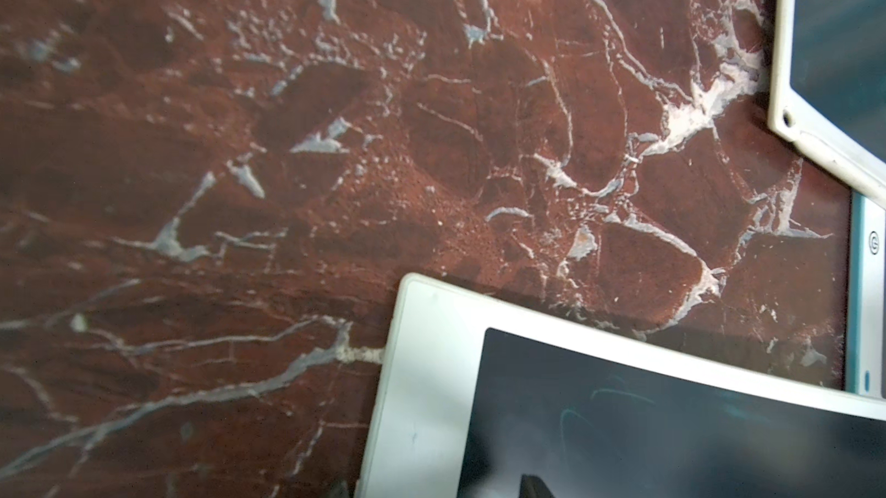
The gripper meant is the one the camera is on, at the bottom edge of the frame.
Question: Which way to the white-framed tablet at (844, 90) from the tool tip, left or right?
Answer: right

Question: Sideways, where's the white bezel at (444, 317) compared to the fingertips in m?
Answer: right 0.003

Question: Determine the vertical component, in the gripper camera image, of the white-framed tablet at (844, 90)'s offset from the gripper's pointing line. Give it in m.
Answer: up 0.085

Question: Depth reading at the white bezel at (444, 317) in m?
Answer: 0.110

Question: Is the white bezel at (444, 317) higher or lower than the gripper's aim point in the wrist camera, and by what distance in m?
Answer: up 0.030

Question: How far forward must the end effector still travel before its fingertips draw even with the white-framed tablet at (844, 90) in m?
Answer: 0.154

